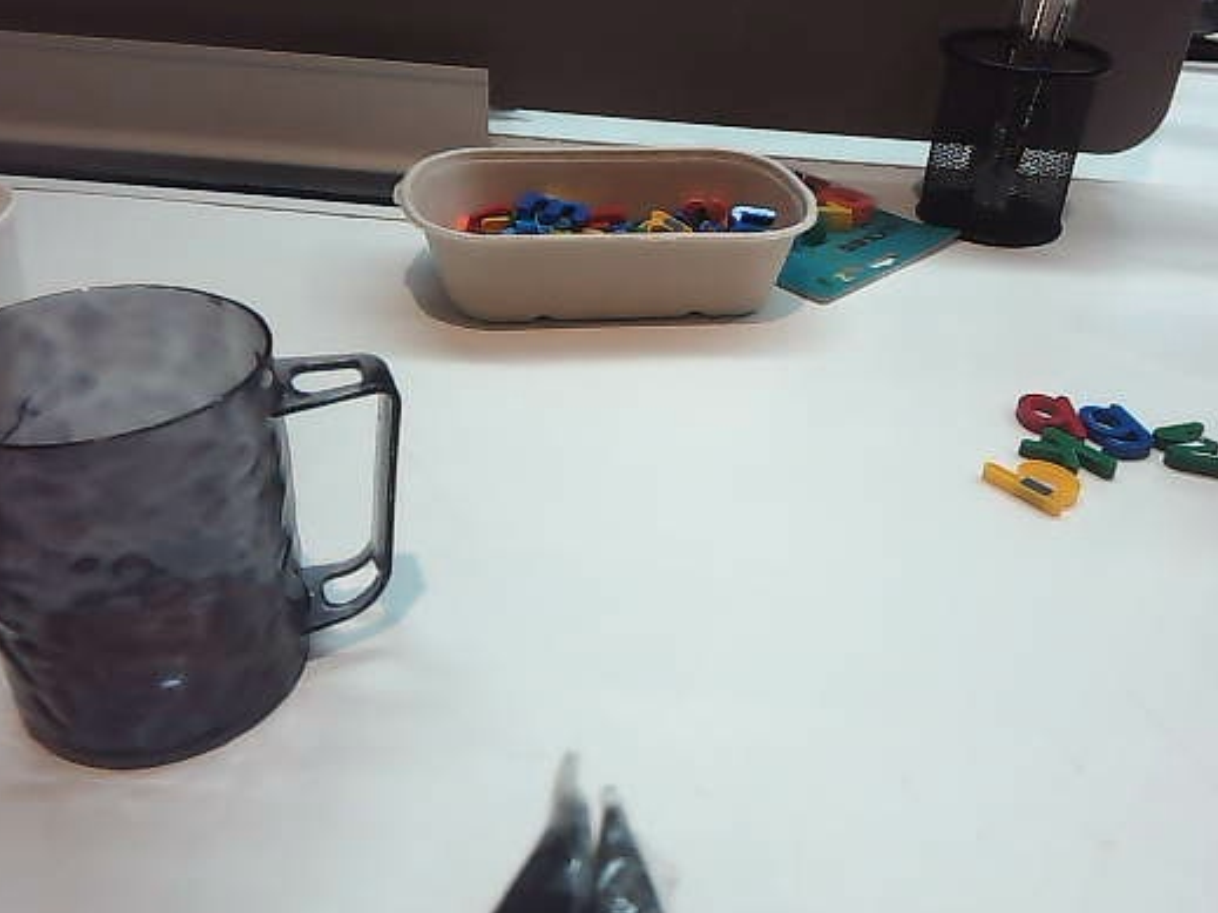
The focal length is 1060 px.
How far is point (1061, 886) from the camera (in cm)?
25.4
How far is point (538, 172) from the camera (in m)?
0.532
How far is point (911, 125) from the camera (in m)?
0.676
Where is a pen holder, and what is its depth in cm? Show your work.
Pixel: (1012, 113)
Edge pixels: (996, 245), (1026, 50)
Size in pixels = sqrt((1026 - 996)^2 + (245 - 50)^2) = 197 px
Physical size ≈ 11.1 cm
Depth = focal length * physical size / size in pixels = 1060 * 11.1 / 197 = 59.7 cm
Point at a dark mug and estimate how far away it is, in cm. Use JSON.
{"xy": [109, 456], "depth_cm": 21.9}
